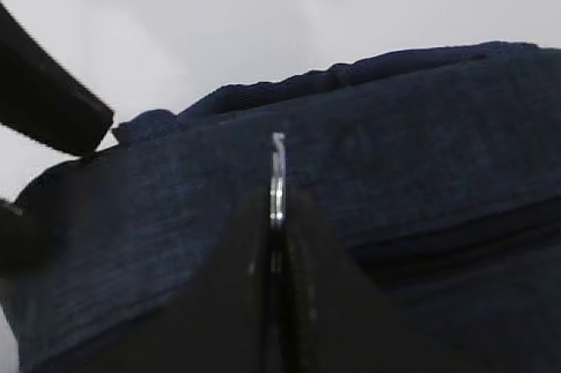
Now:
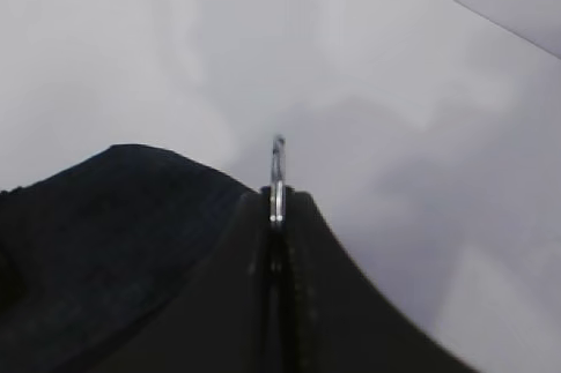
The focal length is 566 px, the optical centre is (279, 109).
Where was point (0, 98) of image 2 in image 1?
[205, 35]
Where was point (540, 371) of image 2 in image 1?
out of view
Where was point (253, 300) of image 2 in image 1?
on the gripper
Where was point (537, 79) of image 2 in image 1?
out of view
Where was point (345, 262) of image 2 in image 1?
on the gripper
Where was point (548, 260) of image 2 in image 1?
out of view
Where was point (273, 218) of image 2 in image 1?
on the gripper
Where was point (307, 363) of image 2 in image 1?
on the gripper
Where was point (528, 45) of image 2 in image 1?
out of view
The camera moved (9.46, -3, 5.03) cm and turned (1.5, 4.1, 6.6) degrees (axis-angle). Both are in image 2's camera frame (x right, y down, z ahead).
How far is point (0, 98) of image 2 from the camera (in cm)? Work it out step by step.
Same point in image 1: (205, 35)
Lens distortion: small
With the camera's turn undone = (205, 35) rotated by (-1.5, -4.1, -6.6) degrees = (156, 61)
Disparity in x = 156 - 0 = 156 px
Pixels from centre = 156 - 279 = -123 px
Depth = (focal length * move right - pixels from centre * move ahead) / disparity = (566 * 9.46 - (-123) * 5.03) / 156 = (5354.36 - (-618.69)) / 156 = 5973.05 / 156 = 38.3 cm
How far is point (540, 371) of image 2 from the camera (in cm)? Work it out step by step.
Same point in image 1: out of view, so can't triangulate
Depth by eye ~ 27.6 cm
